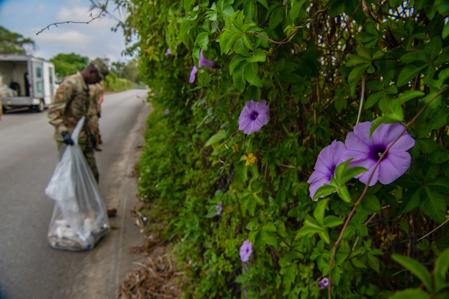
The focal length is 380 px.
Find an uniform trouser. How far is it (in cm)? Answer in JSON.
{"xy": [86, 154], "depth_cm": 346.9}
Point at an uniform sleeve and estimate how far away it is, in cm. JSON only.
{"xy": [60, 106], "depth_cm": 322.8}
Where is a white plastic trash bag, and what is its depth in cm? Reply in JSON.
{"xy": [76, 202], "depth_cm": 296.1}
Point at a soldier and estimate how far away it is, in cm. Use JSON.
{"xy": [77, 109], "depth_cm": 335.3}
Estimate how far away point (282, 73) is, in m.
1.368
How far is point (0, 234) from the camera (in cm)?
320.8
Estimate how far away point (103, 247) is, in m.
3.036
